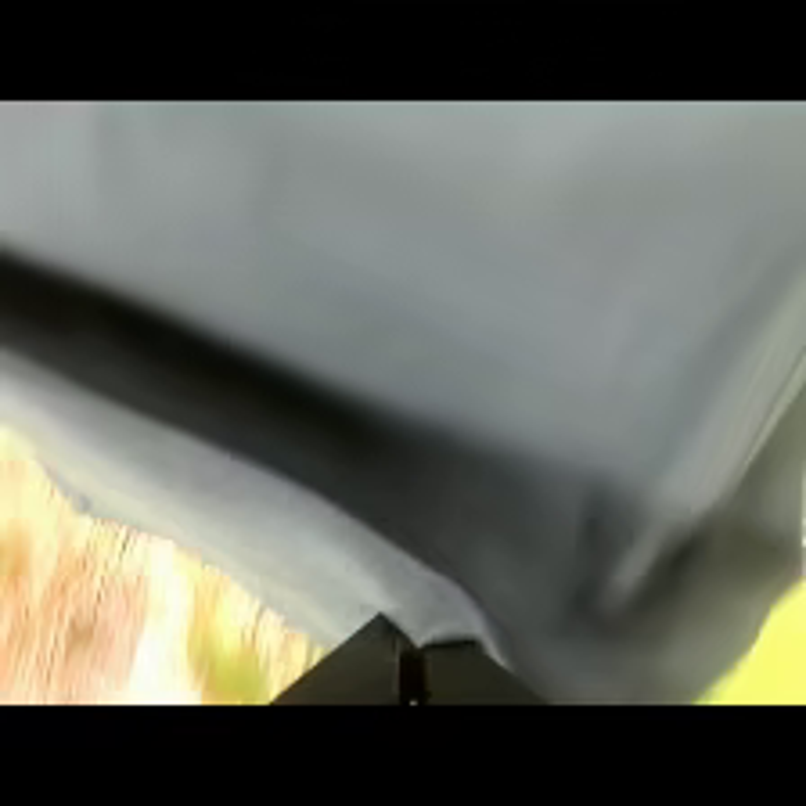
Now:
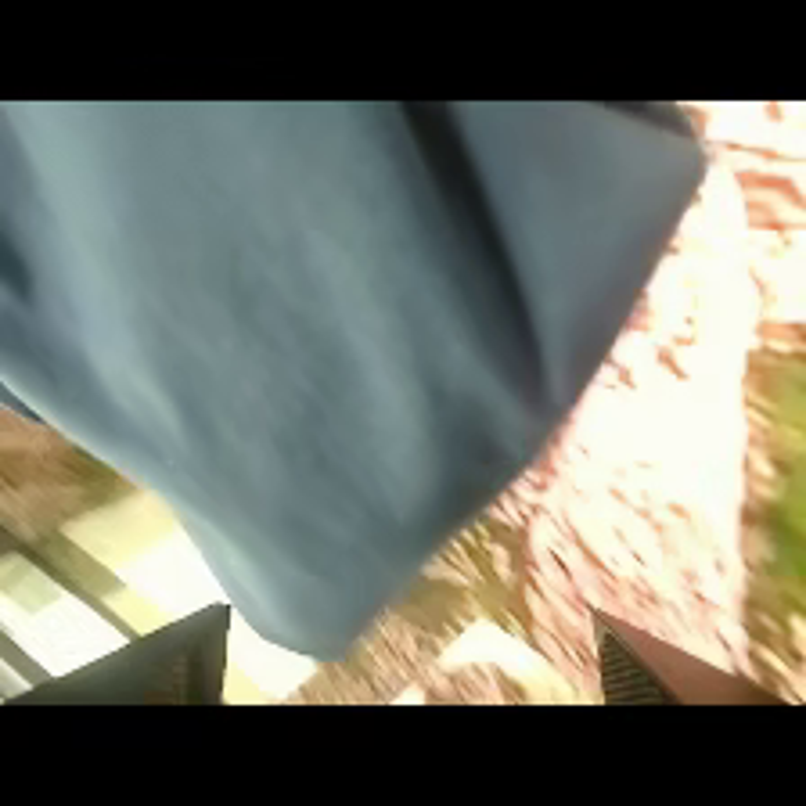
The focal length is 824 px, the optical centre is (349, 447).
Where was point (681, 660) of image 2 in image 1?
on the gripper
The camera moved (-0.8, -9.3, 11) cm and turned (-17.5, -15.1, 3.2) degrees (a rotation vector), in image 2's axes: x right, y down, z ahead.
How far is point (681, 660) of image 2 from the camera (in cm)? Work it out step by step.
Match in image 1: it moves with the camera, so can't triangulate
Depth by eye ≈ 13.3 cm
